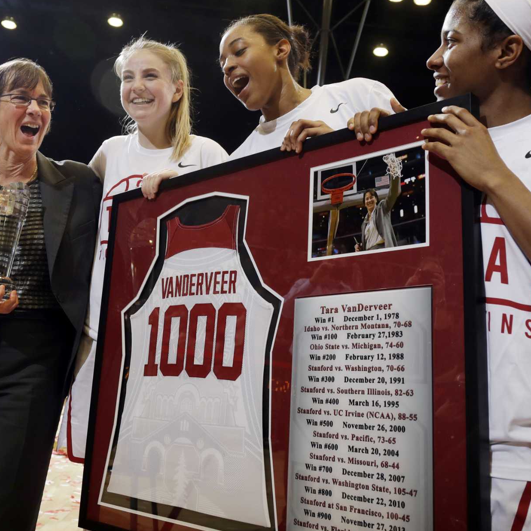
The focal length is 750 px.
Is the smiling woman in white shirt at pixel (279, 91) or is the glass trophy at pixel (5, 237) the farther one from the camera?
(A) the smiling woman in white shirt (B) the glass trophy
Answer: A
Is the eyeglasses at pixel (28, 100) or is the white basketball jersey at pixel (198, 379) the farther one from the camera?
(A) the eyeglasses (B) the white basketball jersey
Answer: A
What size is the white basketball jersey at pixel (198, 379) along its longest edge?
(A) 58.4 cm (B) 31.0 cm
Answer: A
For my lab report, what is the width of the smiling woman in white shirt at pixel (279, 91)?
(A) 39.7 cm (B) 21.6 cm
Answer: A
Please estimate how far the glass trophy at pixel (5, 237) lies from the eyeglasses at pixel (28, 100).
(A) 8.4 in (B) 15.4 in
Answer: B
